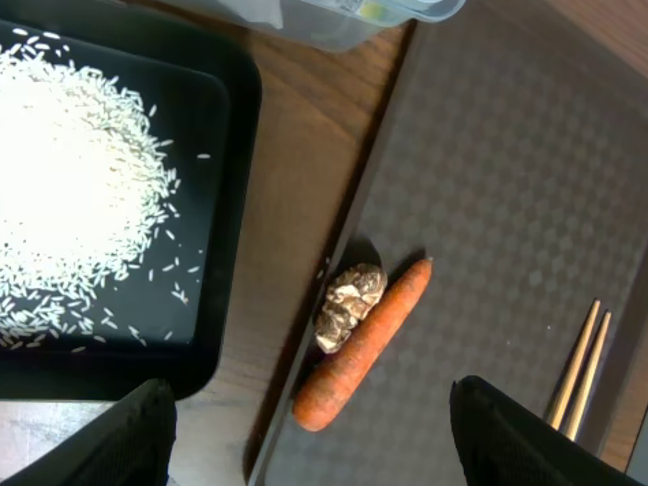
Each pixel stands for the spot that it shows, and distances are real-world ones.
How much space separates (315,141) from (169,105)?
89 millimetres

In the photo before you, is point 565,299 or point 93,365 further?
point 565,299

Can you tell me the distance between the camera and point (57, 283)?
0.234 m

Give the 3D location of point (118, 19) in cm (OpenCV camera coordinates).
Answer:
(-9.9, -10.7, 20.9)

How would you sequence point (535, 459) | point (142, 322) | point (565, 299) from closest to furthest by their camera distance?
point (535, 459) < point (142, 322) < point (565, 299)

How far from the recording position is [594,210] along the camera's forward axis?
36.8cm

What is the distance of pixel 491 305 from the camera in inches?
13.39

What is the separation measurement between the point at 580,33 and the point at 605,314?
0.231m

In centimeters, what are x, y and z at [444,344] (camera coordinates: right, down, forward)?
(8.8, 7.5, 32.8)

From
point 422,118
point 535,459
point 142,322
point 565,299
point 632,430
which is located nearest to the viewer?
point 535,459

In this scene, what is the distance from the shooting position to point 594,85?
354mm

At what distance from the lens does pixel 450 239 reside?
0.320 meters

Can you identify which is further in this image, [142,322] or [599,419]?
[599,419]

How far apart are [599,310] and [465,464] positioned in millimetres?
359

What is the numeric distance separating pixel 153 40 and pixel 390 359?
0.807ft

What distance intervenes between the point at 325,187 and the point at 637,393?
0.363 m

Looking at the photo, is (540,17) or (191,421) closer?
(191,421)

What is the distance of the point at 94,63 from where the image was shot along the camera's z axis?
0.750ft

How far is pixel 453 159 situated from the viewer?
0.314 m

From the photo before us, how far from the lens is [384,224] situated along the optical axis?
300mm

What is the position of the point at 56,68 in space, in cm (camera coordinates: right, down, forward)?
(-13.7, -8.9, 22.3)

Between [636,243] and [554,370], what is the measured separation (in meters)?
0.135

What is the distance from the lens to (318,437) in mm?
299
